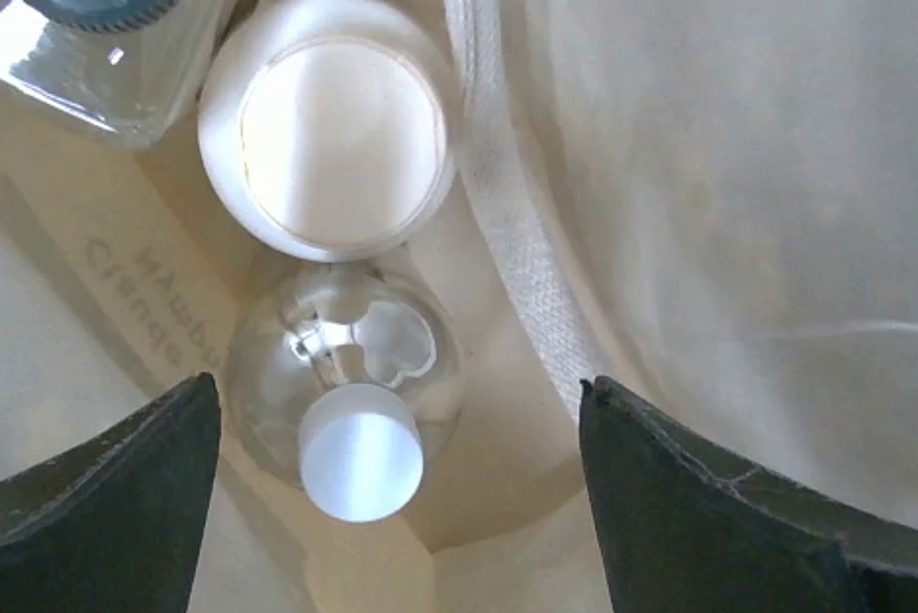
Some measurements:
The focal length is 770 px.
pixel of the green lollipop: not in the image
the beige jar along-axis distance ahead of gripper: 54 millimetres
